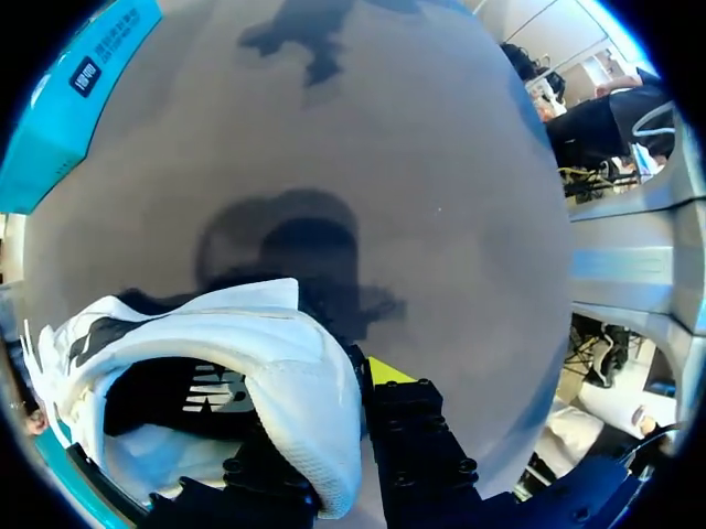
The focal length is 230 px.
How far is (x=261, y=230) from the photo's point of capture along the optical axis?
0.516ft

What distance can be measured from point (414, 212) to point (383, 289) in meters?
0.07

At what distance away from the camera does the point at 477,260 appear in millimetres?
188

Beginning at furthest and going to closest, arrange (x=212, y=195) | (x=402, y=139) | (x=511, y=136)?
(x=511, y=136)
(x=402, y=139)
(x=212, y=195)

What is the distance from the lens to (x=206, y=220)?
0.490 ft

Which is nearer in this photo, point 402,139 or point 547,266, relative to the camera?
point 402,139

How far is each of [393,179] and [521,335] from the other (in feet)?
0.71

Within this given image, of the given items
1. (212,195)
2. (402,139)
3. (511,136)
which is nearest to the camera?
(212,195)

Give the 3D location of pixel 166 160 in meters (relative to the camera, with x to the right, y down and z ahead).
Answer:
(-0.162, -0.096, 0.139)

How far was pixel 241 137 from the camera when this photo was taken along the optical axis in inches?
5.95

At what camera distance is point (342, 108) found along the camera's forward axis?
0.540 feet

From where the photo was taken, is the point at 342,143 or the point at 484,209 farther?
the point at 484,209

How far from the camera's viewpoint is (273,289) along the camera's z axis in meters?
0.12

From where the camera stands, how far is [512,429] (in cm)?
21.3

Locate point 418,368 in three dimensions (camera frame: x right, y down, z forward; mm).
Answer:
(57, 84, 180)

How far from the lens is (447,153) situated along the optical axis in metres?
0.18

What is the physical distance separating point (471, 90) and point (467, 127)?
71 mm

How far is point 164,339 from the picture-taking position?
62 millimetres

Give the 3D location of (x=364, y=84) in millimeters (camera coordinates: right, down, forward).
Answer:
(12, -174, 167)

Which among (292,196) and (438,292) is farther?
(438,292)

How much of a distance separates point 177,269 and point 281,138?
132 millimetres

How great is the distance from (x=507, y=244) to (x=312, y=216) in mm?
188

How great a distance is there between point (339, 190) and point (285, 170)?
44 millimetres
